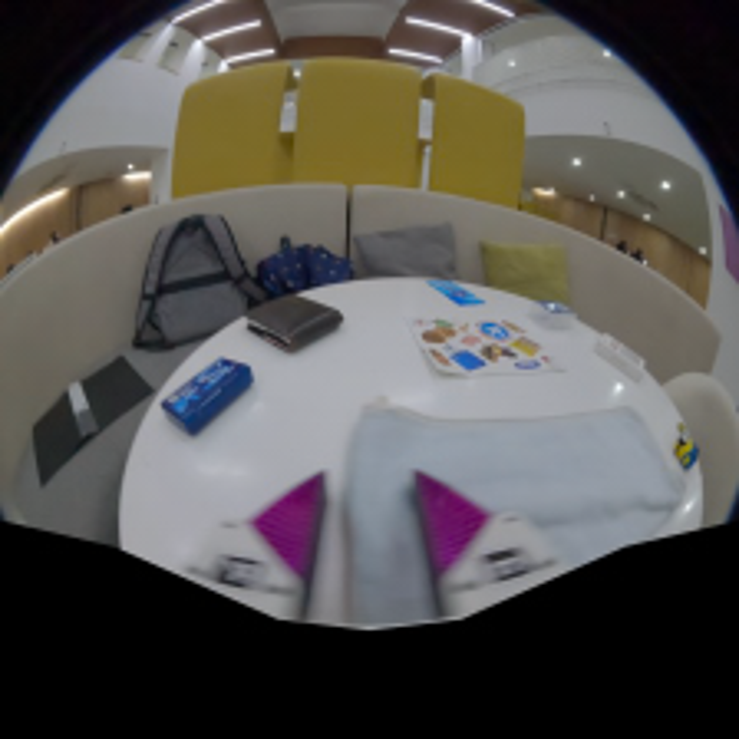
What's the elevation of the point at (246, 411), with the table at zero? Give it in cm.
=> It's 0.0 cm up.
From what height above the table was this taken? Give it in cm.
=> It's 19.1 cm up.
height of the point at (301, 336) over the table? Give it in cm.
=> Its height is 1.6 cm.
